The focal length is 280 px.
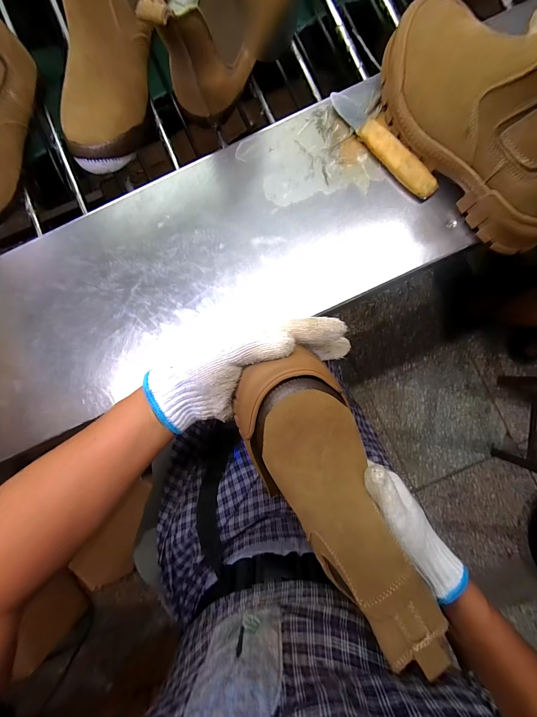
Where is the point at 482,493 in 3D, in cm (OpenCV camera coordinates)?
(76.4, 48.0, 96.4)

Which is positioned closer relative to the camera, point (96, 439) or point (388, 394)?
point (96, 439)

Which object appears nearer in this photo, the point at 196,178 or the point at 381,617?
the point at 381,617

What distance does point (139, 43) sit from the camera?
0.348 metres

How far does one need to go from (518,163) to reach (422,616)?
0.396 metres

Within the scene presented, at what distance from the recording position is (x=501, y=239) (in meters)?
0.292

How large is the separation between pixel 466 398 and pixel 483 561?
563mm

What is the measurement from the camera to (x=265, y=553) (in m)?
0.355

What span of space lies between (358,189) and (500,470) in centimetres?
111.8

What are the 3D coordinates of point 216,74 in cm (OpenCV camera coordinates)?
(-5.9, -32.5, 31.7)

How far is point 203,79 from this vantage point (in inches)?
12.28

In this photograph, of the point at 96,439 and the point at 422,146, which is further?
the point at 422,146

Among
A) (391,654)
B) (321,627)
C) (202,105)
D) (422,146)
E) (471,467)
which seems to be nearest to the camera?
(391,654)

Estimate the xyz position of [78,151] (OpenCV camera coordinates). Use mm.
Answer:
(-226, -248, 339)

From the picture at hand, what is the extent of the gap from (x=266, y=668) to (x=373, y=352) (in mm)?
926

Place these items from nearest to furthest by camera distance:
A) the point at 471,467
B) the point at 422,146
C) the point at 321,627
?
the point at 321,627, the point at 422,146, the point at 471,467

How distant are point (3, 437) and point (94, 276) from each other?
221 millimetres

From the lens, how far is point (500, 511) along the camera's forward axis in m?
0.955

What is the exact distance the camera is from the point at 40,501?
22.1cm

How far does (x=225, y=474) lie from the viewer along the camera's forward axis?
41.7 centimetres

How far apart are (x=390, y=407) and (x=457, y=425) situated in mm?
244

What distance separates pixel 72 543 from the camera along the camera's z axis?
0.240 metres

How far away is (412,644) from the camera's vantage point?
0.676 feet
